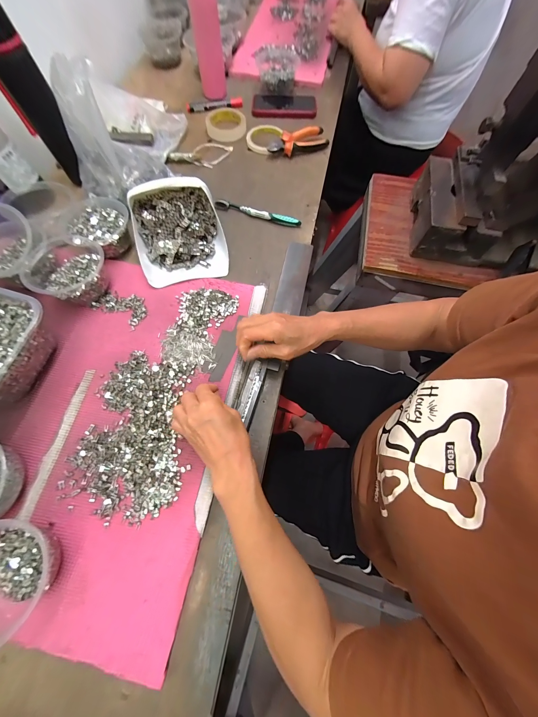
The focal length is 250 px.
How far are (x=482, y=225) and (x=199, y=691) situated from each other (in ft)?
2.58

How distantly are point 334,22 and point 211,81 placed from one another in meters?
0.45

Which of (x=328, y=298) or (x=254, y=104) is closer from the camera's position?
(x=254, y=104)

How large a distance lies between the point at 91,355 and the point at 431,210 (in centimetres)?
68.7

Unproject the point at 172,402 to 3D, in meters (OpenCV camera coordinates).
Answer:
(-0.144, 0.066, 0.375)

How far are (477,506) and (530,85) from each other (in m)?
0.59

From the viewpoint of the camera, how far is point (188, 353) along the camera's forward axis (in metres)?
0.40

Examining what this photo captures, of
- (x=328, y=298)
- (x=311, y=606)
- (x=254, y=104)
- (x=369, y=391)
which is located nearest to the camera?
(x=311, y=606)

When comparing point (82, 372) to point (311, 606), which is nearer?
point (311, 606)

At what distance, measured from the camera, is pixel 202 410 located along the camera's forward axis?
296mm

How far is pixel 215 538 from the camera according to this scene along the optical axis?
0.33 m

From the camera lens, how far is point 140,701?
0.889 feet

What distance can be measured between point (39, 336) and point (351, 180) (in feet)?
3.91

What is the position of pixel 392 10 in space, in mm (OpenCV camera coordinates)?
(336, -947, 686)

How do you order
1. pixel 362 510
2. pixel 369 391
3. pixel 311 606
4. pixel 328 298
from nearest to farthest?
pixel 311 606
pixel 362 510
pixel 369 391
pixel 328 298

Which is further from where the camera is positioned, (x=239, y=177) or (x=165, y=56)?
(x=165, y=56)

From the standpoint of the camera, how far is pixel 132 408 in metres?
0.37

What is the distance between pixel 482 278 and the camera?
0.52m

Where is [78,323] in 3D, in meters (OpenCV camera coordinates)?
(-0.317, -0.059, 0.420)

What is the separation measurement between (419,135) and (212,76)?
657mm

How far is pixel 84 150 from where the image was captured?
0.46m

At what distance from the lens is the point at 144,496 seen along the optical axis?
330 millimetres

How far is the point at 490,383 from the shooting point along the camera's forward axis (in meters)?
0.25
